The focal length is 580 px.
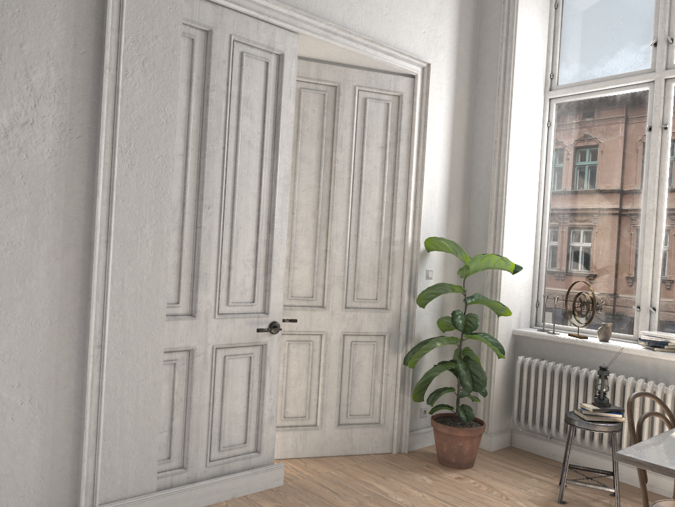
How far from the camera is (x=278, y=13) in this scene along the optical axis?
138 inches

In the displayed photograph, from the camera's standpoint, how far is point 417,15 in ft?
14.2

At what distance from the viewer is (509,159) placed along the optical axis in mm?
4547

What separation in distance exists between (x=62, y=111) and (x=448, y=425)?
3172 millimetres

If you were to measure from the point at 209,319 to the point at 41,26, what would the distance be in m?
1.67

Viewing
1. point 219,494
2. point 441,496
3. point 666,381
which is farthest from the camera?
point 666,381

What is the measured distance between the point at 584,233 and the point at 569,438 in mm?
1686

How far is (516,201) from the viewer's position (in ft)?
15.2

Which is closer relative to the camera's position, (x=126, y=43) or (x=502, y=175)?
(x=126, y=43)

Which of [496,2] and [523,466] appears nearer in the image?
[523,466]

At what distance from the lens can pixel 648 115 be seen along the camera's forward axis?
13.9 feet

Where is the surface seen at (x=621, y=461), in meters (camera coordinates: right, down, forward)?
(1.07, 0.76, 2.20)

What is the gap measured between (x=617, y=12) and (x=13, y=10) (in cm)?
410

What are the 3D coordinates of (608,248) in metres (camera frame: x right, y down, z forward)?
(2.06, -0.08, 4.44)

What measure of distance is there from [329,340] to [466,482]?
51.9 inches

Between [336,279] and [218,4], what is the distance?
1938 millimetres

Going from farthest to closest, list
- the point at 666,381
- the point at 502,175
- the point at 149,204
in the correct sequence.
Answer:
the point at 502,175
the point at 666,381
the point at 149,204

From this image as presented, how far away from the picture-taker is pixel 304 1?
3.63 m

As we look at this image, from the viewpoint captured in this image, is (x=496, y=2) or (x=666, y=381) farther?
(x=496, y=2)

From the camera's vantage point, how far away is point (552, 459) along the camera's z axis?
445cm

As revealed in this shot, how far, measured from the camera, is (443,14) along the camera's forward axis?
4.51m

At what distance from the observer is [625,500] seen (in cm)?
375

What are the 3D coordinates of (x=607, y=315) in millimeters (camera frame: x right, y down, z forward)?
(2045, 434, 4429)
